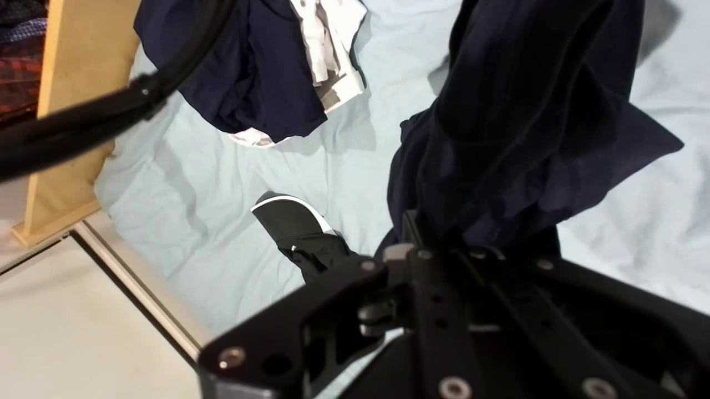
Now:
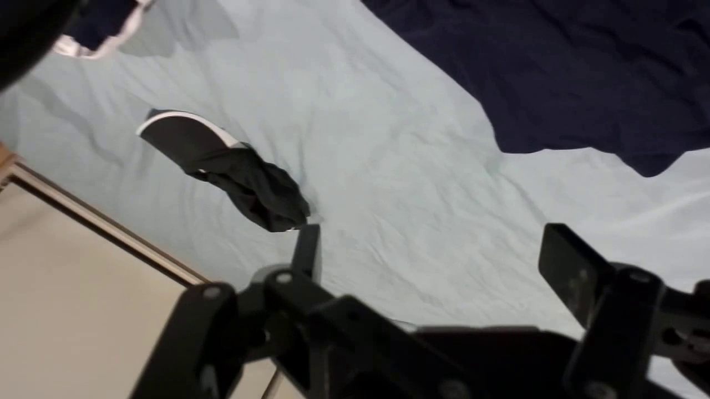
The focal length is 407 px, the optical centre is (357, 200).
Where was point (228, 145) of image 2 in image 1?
[323, 230]
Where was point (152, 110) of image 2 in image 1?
[269, 192]
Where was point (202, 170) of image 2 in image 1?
[293, 248]
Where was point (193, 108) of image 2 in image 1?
[306, 197]
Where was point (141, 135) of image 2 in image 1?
[253, 211]
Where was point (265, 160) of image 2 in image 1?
[350, 248]
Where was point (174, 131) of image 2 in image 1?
[283, 212]
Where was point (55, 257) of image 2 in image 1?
[85, 314]
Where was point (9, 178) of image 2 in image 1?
[69, 232]
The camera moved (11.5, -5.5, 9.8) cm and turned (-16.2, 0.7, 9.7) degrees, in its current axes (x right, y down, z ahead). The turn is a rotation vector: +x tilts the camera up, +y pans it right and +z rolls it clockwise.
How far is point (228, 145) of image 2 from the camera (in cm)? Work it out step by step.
Match in image 1: (323, 230)
Lens distortion: small
Without the rotation = (323, 230) rotated by (16.2, -0.7, -9.7) degrees = (313, 120)
Shift in x = 313 - 228 = 85 px
Pixels from centre = 313 - 357 = -44 px
Depth = (focal length * move right - pixels from centre * move ahead) / shift = (407 * 11.5 - (-44) * 9.8) / 85 = (4680.5 - (-431.2)) / 85 = 5111.7 / 85 = 60.1 cm
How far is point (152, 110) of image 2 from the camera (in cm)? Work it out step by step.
Match in image 1: (269, 192)
Lens distortion: small
Without the rotation = (269, 192) rotated by (16.2, -0.7, -9.7) degrees = (250, 90)
Shift in x = 250 - 152 = 98 px
Pixels from centre = 250 - 357 = -107 px
Depth = (focal length * move right - pixels from centre * move ahead) / shift = (407 * 11.5 - (-107) * 9.8) / 98 = (4680.5 - (-1048.6)) / 98 = 5729.1 / 98 = 58.5 cm
